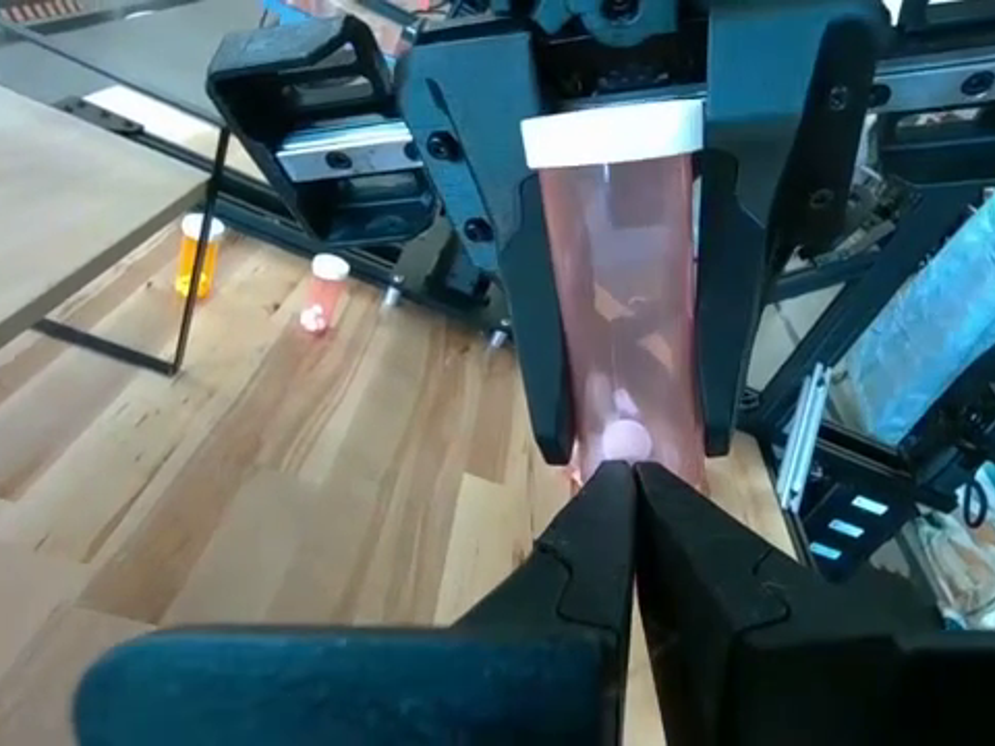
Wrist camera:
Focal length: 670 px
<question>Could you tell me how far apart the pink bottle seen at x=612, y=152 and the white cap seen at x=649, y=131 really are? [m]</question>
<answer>0.008 m</answer>
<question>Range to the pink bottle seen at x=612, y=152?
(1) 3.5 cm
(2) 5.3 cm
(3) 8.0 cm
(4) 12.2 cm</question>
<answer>4</answer>
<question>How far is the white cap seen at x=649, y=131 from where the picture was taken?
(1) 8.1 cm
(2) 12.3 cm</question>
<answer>2</answer>
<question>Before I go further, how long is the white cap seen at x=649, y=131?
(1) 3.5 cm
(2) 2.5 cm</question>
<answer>1</answer>
